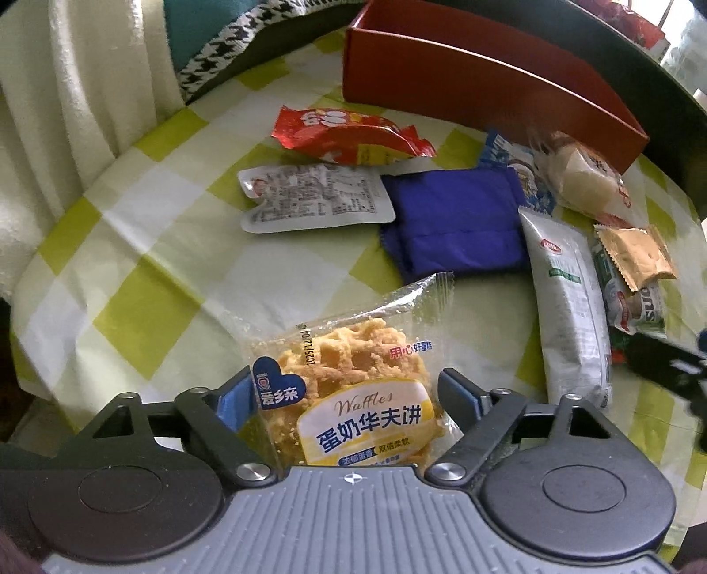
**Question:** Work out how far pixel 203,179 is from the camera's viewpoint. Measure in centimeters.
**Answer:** 19.4

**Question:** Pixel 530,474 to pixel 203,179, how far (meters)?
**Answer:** 0.227

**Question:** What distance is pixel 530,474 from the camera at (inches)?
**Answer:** 2.1

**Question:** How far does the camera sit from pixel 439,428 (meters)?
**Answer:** 0.119

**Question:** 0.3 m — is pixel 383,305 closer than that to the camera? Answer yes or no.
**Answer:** Yes.

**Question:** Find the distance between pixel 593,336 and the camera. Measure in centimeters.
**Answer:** 15.0

